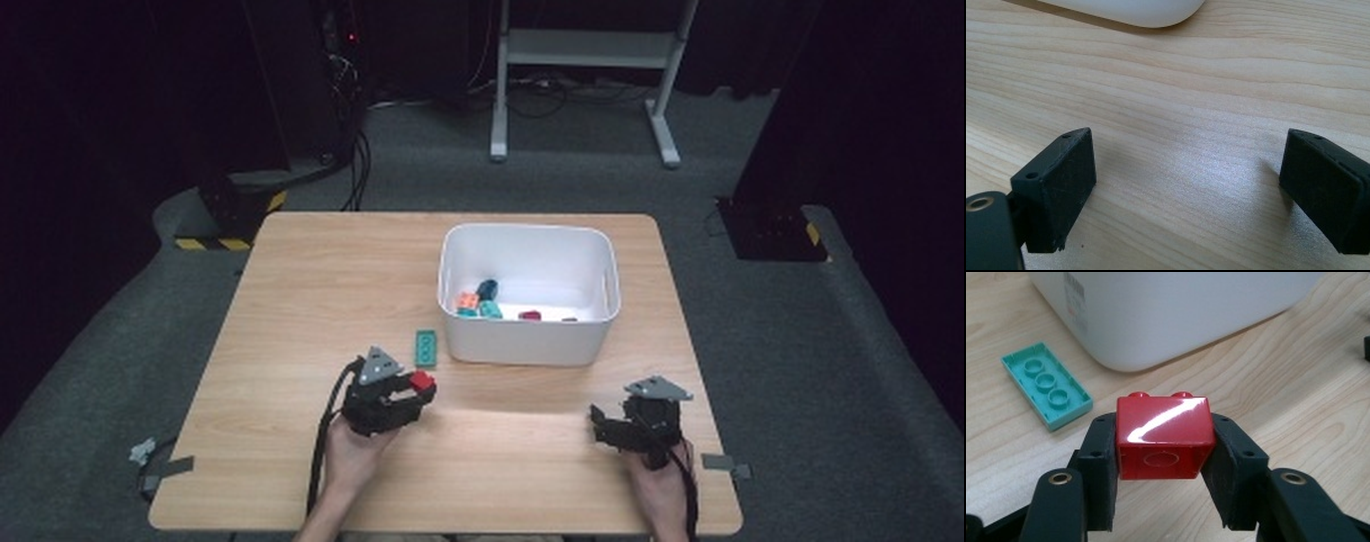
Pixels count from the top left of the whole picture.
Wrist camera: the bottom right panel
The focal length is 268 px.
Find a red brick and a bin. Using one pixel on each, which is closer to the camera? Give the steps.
Red brick: pixel (1165, 438), depth ≈ 8.8 cm
Bin: pixel (1168, 314), depth ≈ 15.8 cm
Comparison: 8.8 < 15.8
Answer: red brick
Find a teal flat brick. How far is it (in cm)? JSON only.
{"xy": [1046, 384], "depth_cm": 17.8}
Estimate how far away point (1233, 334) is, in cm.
24.5
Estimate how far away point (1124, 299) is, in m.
0.140
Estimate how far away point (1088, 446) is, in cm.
7.9
